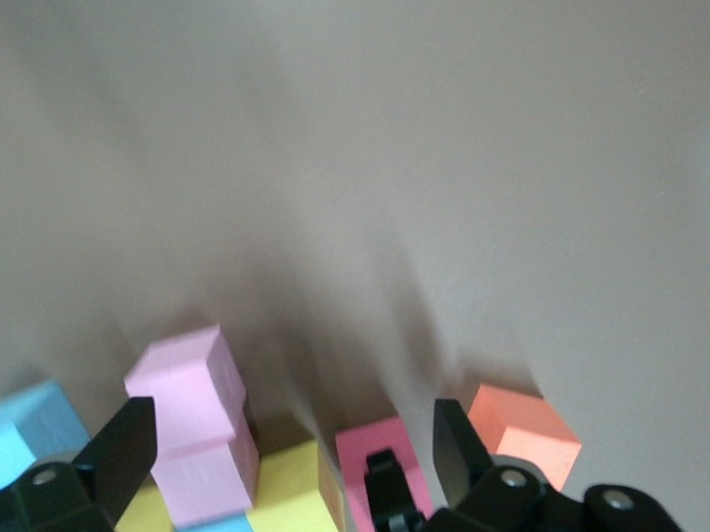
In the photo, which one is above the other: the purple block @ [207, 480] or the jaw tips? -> The jaw tips
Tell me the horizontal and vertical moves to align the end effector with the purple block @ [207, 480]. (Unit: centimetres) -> Left: 7.6 cm and down: 12.4 cm
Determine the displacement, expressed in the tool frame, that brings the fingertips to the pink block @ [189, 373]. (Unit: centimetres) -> Left: 8.3 cm, down: 3.8 cm and forward: 15.7 cm
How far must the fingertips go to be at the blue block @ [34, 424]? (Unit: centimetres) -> 28.4 cm
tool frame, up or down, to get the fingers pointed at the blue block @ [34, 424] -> Down
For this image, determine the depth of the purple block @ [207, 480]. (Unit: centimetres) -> 34.4 cm
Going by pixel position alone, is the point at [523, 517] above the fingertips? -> No
